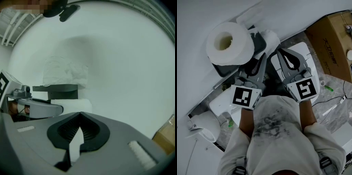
The surface at column 120, row 88 is more remote from the camera than the surface at column 96, row 125 by 139 mm.
Measured from the camera, the farther of the surface at column 40, row 70 and the shelf at column 59, row 89 is the surface at column 40, row 70.
From the lens, the surface at column 108, row 51 is about 198 mm away.
Between the white roll at column 72, row 104 and the shelf at column 59, row 89, the distance is 51 mm.
Comparing the surface at column 32, row 95 and the white roll at column 72, row 104, the more distant object is the surface at column 32, row 95.
Depth-wise, the surface at column 111, row 94 exceeds the surface at column 87, row 114 by 111 mm.
Between the surface at column 87, row 114 and the surface at column 108, row 51, the distance is 255 mm.
